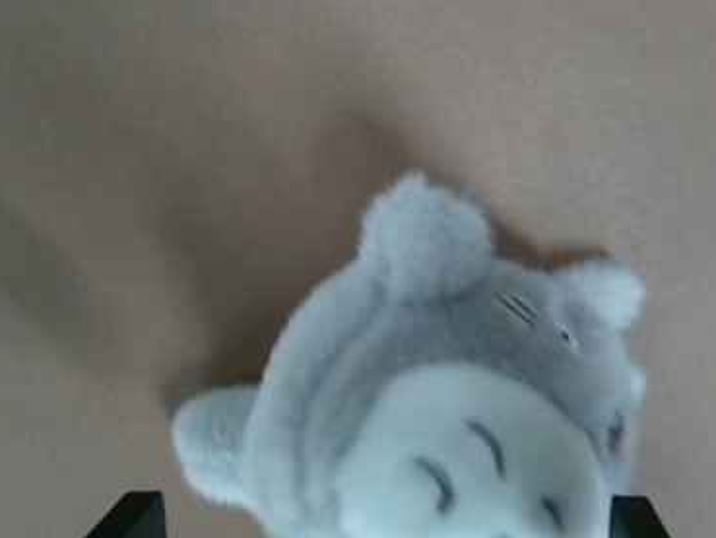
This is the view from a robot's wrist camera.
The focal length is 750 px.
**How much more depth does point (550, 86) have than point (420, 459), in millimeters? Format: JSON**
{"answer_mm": 36}

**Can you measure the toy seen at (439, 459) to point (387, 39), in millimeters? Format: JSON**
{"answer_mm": 93}

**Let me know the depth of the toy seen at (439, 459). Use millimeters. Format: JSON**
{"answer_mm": 138}

